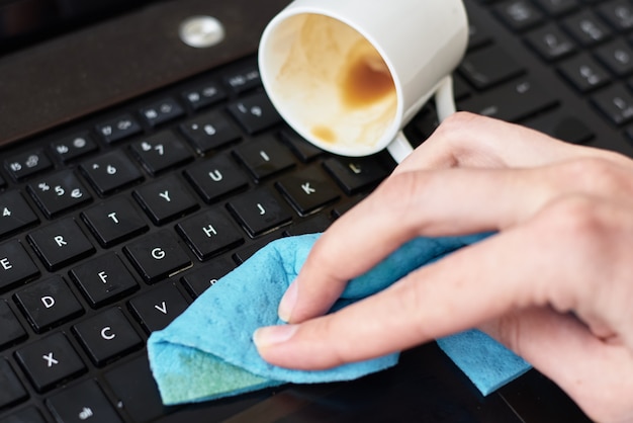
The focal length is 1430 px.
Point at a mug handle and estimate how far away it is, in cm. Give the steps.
Position in the image: (442, 111)
Edge pixels: (392, 157), (452, 77)
Span in the image = sqrt((452 - 392)^2 + (157 - 77)^2) = 100 px
True span: about 3.4 cm
Depth = focal length * true span / span in the image = 1430 * 3.4 / 100 = 48.6 cm
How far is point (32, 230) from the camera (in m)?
0.448
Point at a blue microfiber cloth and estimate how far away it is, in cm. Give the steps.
Position in the image: (254, 304)
Edge pixels: (148, 340), (524, 361)
Span in the image = sqrt((524 - 148)^2 + (361 - 340)^2) = 377 px
True span: about 11.1 cm
Depth = focal length * true span / span in the image = 1430 * 11.1 / 377 = 42.1 cm
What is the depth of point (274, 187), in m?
0.470
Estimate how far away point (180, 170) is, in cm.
47.2
